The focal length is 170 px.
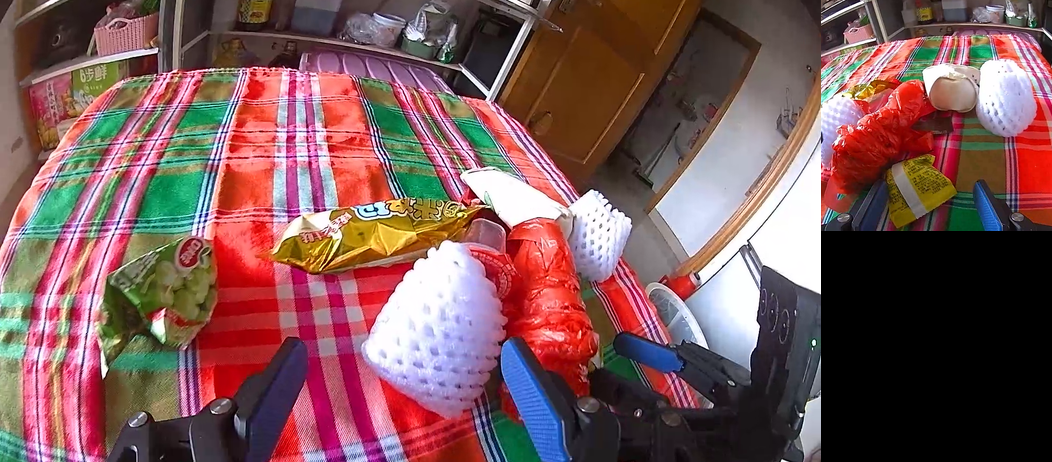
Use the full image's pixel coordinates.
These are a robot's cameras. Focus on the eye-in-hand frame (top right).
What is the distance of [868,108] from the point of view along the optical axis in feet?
0.538

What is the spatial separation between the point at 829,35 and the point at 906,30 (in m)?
0.621

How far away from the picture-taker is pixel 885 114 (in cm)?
13.5

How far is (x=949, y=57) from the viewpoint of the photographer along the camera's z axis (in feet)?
1.027

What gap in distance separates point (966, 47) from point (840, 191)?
1.107 ft

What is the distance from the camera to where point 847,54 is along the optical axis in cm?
45.9

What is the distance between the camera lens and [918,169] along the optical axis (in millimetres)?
120

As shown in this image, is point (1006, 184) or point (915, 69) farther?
point (915, 69)

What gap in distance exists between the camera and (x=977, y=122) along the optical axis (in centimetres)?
17.8

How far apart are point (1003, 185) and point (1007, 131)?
4.7 centimetres

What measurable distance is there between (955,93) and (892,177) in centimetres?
9.9

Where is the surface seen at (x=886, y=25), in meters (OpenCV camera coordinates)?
(-0.306, -0.585, 0.959)

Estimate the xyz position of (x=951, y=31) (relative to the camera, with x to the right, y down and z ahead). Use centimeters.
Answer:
(11.3, -61.7, 115.5)

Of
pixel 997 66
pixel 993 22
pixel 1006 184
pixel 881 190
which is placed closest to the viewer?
pixel 881 190

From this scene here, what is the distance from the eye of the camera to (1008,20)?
940 mm

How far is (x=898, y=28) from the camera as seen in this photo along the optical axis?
3.623 feet

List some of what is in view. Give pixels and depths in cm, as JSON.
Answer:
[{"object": "yellow packet", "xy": [916, 187], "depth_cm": 11.4}, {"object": "red bag", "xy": [880, 134], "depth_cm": 12.7}]

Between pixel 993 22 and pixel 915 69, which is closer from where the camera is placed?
pixel 915 69
